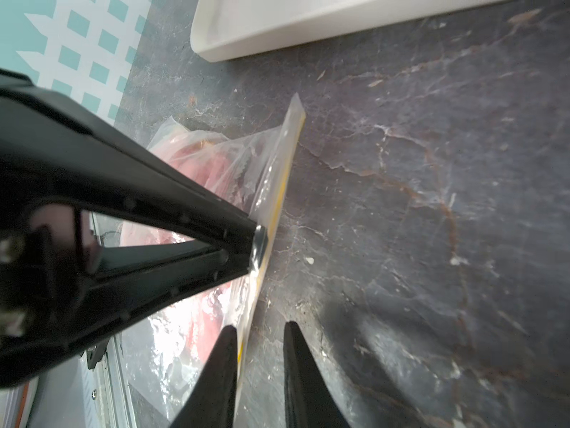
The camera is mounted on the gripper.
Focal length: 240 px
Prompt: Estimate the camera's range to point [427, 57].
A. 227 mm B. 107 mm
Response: B. 107 mm

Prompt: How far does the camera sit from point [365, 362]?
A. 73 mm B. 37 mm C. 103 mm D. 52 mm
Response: C. 103 mm

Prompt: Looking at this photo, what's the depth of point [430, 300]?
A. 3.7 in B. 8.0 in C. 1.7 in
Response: A. 3.7 in

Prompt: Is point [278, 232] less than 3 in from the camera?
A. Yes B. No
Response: B. No

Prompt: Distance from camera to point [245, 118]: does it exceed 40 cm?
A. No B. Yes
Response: A. No

